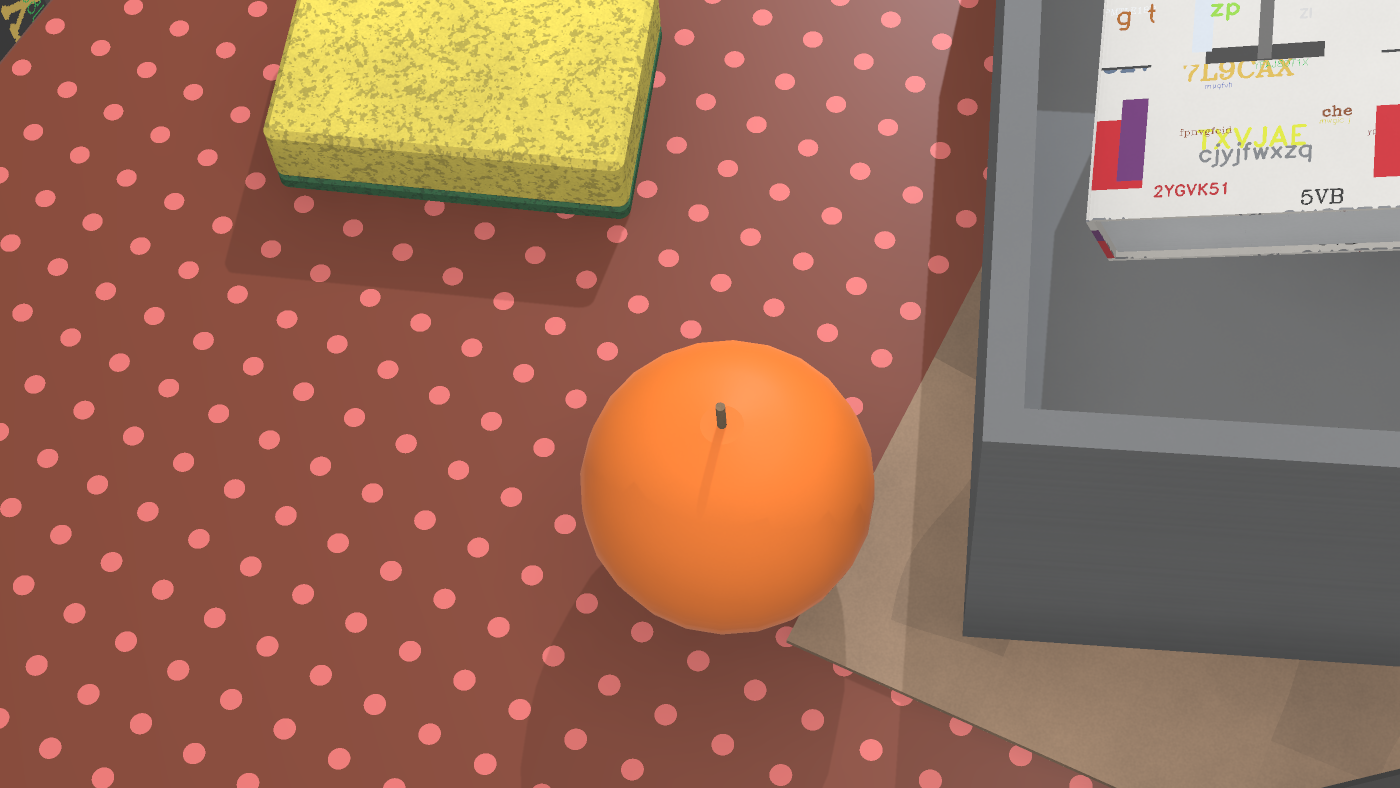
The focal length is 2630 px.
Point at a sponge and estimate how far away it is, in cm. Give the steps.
Pixel: (468, 101)
Edge pixels: (277, 74), (648, 110)
Span in the image = sqrt((648 - 277)^2 + (110 - 74)^2) = 373 px
Actual span ≈ 11.2 cm
Distance from the camera = focal length * actual span / span in the image = 2630 * 11.2 / 373 = 79.0 cm
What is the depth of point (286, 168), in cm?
79.9
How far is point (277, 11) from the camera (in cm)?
84.1
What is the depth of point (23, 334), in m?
0.790
